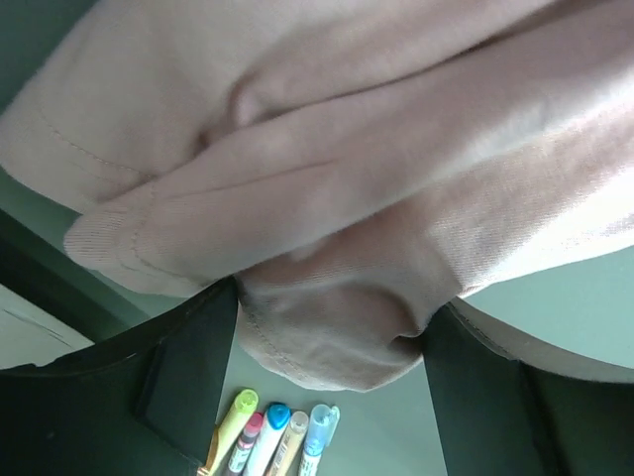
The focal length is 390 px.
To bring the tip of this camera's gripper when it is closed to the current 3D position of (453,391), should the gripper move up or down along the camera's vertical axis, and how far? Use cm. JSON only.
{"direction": "down", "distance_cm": 2.2}

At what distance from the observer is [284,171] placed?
0.315 ft

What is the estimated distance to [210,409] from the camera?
117 mm

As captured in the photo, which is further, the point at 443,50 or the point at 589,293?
the point at 589,293

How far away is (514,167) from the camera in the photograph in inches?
4.16

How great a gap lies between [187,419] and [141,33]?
0.09m

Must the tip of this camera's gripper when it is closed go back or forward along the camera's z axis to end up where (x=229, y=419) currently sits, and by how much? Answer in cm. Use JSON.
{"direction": "forward", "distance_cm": 5.5}

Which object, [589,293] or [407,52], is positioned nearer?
[407,52]

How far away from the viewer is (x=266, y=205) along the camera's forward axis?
0.09m

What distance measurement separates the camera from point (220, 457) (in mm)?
226

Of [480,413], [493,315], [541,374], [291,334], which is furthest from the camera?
[493,315]

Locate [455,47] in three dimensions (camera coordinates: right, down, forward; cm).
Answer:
(3.1, -4.5, 9.0)

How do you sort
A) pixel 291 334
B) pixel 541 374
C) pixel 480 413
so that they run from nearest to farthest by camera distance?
pixel 541 374 < pixel 480 413 < pixel 291 334

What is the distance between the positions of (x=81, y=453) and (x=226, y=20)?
3.46 inches

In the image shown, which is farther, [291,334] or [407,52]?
[291,334]

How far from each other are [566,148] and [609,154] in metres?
0.01

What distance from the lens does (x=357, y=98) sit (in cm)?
9.5

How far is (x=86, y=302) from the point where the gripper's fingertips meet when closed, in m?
0.10

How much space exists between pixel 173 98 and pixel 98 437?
74 millimetres

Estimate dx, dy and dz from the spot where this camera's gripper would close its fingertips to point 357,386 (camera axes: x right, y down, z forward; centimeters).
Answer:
(1.3, 3.8, 0.1)

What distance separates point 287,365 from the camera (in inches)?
5.80

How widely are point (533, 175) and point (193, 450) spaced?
11.8 cm

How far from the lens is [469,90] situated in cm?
9.0

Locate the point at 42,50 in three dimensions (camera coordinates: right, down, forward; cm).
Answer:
(-7.3, -4.9, 10.0)

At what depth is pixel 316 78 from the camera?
0.09 m

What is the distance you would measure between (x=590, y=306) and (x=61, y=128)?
0.20 m

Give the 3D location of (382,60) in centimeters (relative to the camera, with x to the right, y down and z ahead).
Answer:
(1.4, -4.2, 9.2)
